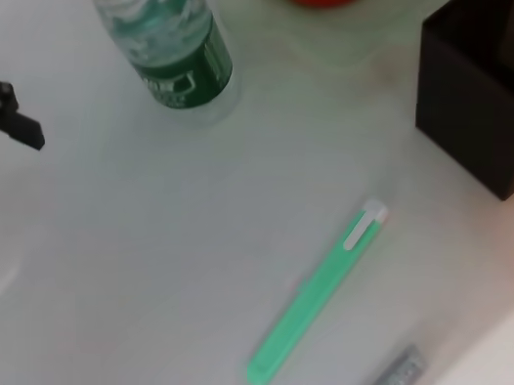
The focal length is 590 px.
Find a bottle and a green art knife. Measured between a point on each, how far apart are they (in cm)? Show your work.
Bottle: pixel (157, 27), depth: about 31.6 cm
Green art knife: pixel (319, 291), depth: about 34.4 cm
Gap in the image plane: about 17.2 cm
Depth gap = 34.4 - 31.6 = 2.8 cm
Straight-line distance = sqrt(gap in the image plane^2 + depth gap^2) = sqrt(17.2^2 + 2.8^2) = 17.4 cm
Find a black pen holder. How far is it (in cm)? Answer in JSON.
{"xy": [497, 111], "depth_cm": 28.4}
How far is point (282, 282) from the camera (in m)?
0.35
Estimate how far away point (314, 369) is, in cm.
32.8
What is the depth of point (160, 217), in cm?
38.6
